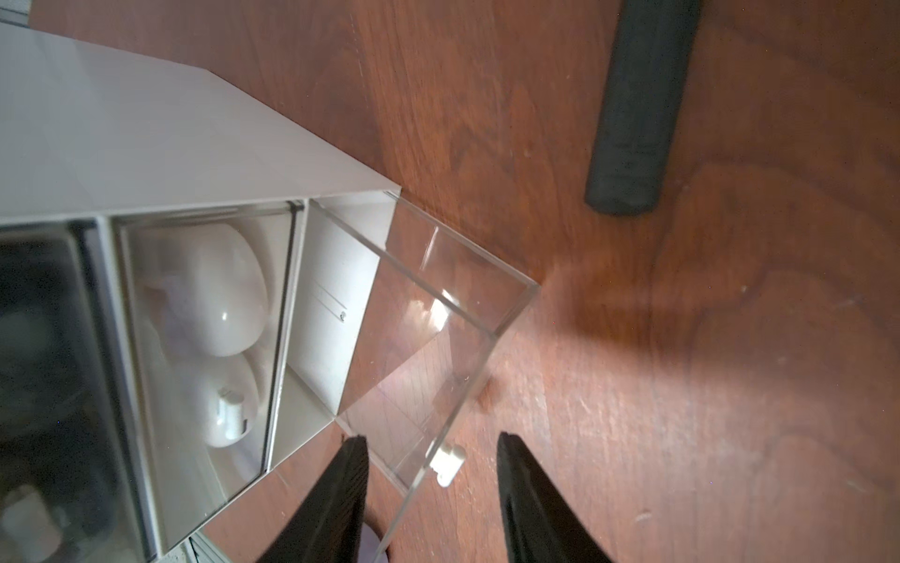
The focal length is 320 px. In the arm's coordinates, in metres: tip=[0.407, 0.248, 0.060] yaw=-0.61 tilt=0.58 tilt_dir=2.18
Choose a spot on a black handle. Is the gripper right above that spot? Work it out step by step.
Black handle: at (628, 121)
Where the gripper would land: (498, 375)
Error right in the picture ≈ 0.036 m
Error up in the picture ≈ 0.088 m
Picture right, in the arm's axes = (cos(yaw), sin(yaw)) = (cos(-0.61), sin(-0.61)) = (0.820, -0.573)
Picture up, in the arm's axes = (-sin(yaw), cos(yaw)) = (0.573, 0.820)
Move = error right × picture right + error up × picture up = 0.036 × (0.820, -0.573) + 0.088 × (0.573, 0.820) = (0.080, 0.052) m
New position = tip + move = (0.407, 0.248) + (0.080, 0.052) = (0.487, 0.300) m
Distance to move = √(0.080² + 0.052²) = 0.095 m
Lined up (within 0.02 m)? 0.095 ≥ 0.02, so no
